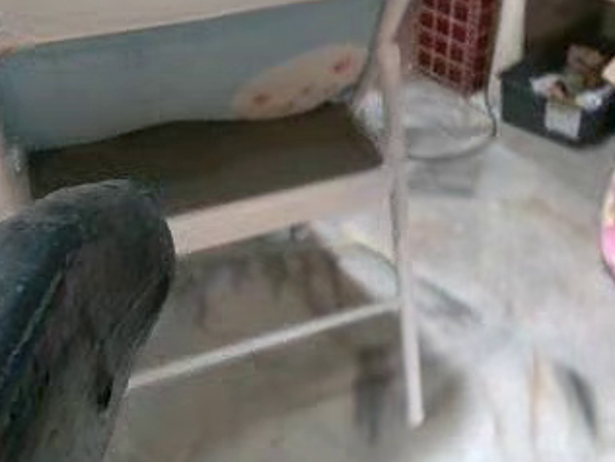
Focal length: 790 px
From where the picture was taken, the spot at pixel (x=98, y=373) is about 8 centimeters away.
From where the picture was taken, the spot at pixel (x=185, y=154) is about 88 centimeters away.
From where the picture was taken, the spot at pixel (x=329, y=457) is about 104 centimeters away.
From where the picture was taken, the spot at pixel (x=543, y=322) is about 120 centimeters away.
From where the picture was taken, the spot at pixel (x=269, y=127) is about 91 centimeters away.
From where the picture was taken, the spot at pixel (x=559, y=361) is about 114 centimeters away.
